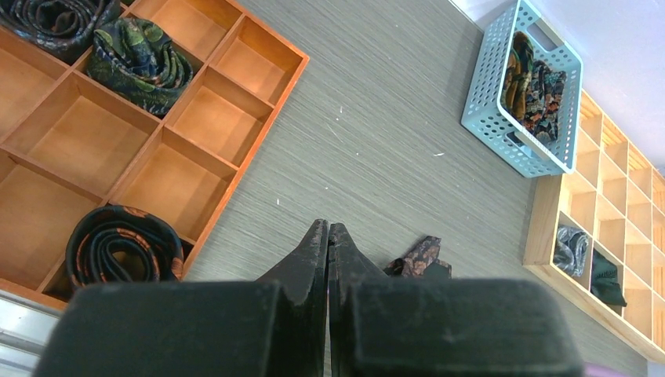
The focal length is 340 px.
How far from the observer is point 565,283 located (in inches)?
23.07

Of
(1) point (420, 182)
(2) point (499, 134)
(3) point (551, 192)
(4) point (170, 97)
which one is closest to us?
(4) point (170, 97)

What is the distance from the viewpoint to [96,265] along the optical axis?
0.266 metres

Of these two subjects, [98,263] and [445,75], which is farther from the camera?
[445,75]

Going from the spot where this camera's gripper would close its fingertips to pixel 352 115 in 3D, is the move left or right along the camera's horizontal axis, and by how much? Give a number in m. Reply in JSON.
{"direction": "right", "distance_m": 0.031}

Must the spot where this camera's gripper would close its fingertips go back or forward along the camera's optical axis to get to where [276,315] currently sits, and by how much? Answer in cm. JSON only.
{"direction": "back", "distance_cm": 11.1}

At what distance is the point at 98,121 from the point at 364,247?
13.05 inches

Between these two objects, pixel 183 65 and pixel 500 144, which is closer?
pixel 183 65

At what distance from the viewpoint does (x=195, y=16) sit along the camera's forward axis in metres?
0.402

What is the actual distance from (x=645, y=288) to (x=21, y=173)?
102.9cm

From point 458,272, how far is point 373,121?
26.4cm

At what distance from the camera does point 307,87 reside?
0.460 m

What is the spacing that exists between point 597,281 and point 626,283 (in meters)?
0.175

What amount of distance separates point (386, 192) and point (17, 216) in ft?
1.316

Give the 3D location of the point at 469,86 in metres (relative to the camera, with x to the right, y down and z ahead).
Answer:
(0.256, -0.194, 0.629)

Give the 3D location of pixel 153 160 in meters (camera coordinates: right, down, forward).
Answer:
(-0.185, -0.031, 0.349)

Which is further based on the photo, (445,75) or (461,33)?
(461,33)

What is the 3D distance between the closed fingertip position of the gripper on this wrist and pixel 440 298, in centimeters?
11.7

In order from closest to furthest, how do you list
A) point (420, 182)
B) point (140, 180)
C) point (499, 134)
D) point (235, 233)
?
point (140, 180) < point (235, 233) < point (420, 182) < point (499, 134)

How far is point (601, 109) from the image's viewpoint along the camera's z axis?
761 millimetres

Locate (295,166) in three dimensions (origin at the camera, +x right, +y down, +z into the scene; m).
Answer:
(-0.047, -0.031, 0.428)

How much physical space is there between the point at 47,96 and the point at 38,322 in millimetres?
190

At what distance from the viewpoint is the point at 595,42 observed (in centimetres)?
66.6

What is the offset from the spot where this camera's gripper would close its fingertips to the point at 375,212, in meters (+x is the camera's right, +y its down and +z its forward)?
(0.062, 0.012, 0.321)

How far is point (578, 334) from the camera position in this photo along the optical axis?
0.628 meters

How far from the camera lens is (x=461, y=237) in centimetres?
53.9

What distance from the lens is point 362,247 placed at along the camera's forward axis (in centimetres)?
44.9
